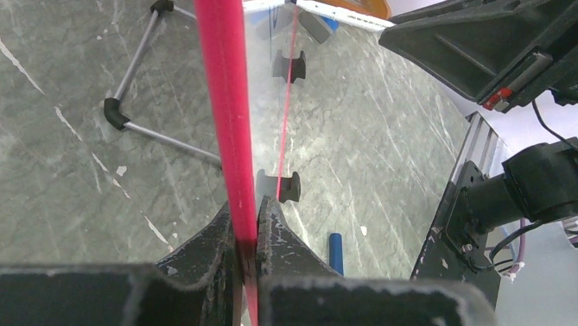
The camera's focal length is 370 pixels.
Of pixel (562,59) and pixel (489,160), the more distant from the viewpoint is pixel (489,160).
Between pixel (538,28) and pixel (297,82), the one lying at greater depth is pixel (297,82).
The estimated distance from pixel (538,28) to pixel (562,59) is 22 millimetres.
Of pixel (446,9) and pixel (329,192), the shallower in depth is pixel (446,9).
The real-world distance between pixel (329,192) and pixel (297,82) is approximately 138 millimetres.
In this image, the depth of pixel (294,86) is roughly 426 millimetres.
